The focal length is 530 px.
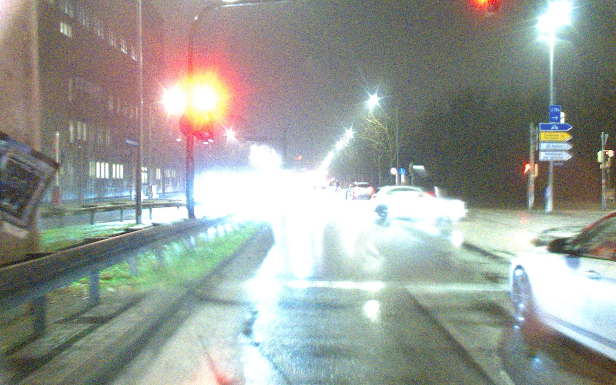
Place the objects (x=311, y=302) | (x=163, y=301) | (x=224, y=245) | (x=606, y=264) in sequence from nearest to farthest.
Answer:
(x=606, y=264)
(x=163, y=301)
(x=311, y=302)
(x=224, y=245)

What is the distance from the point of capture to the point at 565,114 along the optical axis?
94.2 ft

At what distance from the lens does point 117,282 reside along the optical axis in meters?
7.23

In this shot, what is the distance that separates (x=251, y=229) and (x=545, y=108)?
66.5ft

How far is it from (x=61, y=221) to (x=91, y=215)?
154 centimetres

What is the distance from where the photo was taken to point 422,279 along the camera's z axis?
910 centimetres

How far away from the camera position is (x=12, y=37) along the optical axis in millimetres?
5473

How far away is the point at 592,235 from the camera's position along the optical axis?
5.00 metres

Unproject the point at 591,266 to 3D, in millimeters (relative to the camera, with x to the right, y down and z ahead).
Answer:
(2582, 639, 4808)

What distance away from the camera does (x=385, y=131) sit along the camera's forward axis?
200 ft

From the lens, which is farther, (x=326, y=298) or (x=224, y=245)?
(x=224, y=245)

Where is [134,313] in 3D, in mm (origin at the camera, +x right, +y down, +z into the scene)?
(-1938, 1288, 5975)

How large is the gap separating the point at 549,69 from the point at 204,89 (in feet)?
75.2

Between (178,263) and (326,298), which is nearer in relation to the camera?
(326,298)

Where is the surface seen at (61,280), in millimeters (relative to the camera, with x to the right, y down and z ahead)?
(-2092, 712, 4548)

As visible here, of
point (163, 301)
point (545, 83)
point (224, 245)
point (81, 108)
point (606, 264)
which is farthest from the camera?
point (81, 108)

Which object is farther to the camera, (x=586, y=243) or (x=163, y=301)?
(x=163, y=301)

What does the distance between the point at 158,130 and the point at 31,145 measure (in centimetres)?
5703

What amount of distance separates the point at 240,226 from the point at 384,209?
9.06m

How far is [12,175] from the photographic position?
5234 millimetres

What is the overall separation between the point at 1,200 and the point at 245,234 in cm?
977

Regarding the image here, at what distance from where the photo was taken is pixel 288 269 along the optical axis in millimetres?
9996

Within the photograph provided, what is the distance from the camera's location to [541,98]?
94.8 ft
